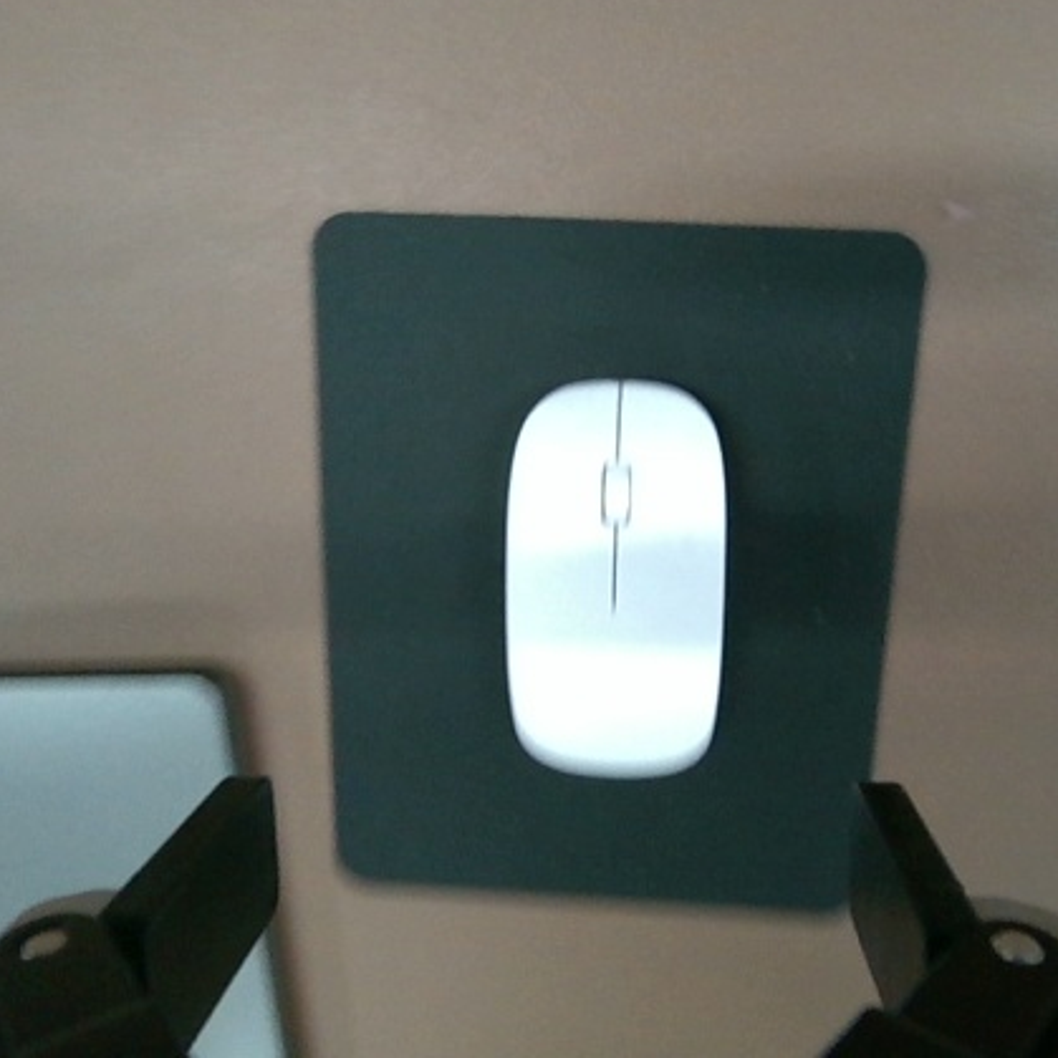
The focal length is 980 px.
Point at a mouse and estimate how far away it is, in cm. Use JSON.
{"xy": [619, 496], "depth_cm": 25.9}
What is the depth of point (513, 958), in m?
0.319
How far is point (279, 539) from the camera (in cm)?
28.8
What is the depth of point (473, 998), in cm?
32.3
